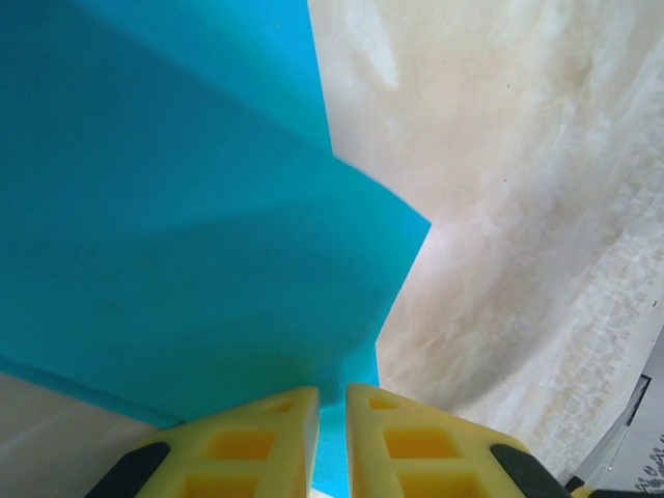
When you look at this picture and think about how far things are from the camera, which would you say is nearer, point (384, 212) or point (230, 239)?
I'd say point (230, 239).
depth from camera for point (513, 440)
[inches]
About 2.6 inches from the camera.
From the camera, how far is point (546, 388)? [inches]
I'd estimate 8.9 inches.
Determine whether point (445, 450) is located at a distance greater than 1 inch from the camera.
yes
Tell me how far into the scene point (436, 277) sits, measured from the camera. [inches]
Somewhere near 4.3 inches.
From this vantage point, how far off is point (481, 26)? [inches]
Close to 3.4 inches.
